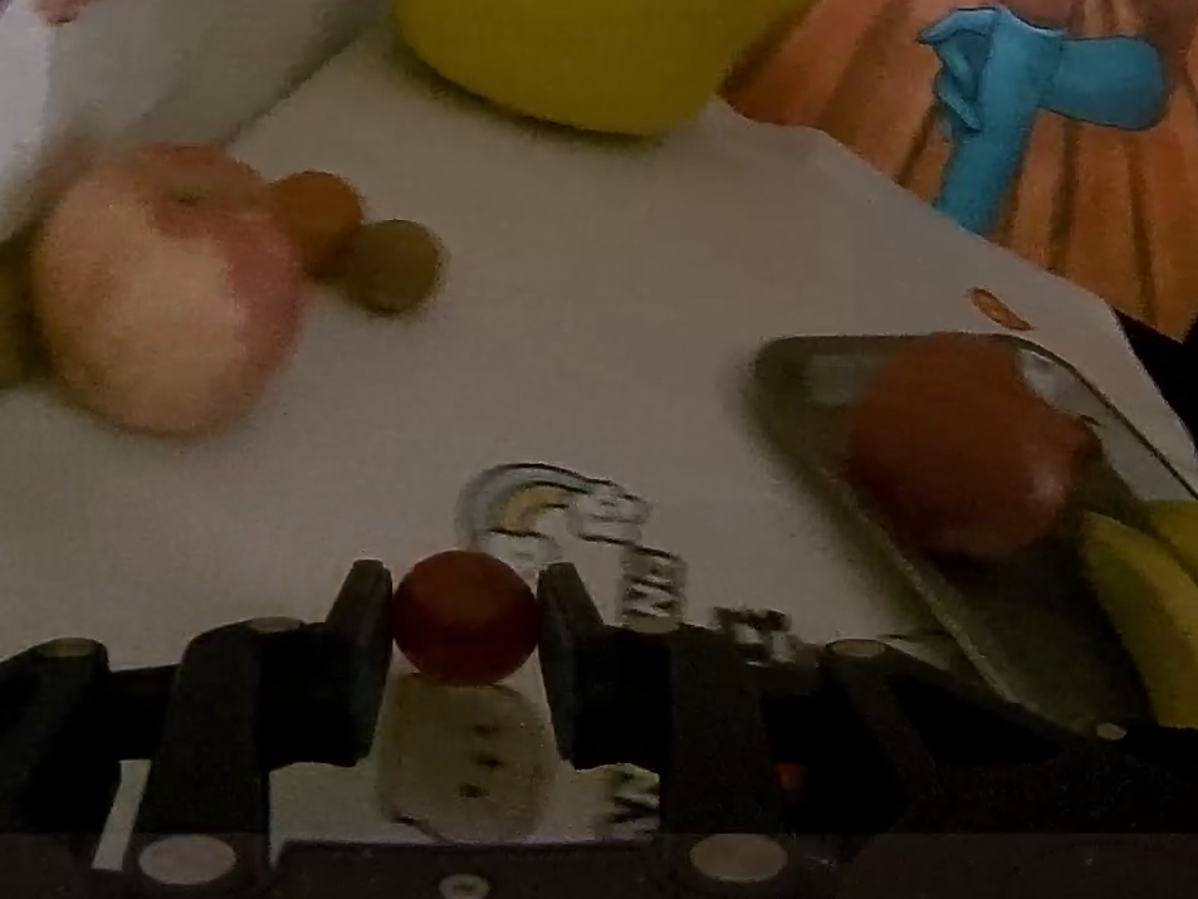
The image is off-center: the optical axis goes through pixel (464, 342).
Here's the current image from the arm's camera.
Question: Assuming the axes x forward, y right, z down, what is the location of the apple in metres relative to the camera?
Answer: [0.182, -0.058, -0.015]

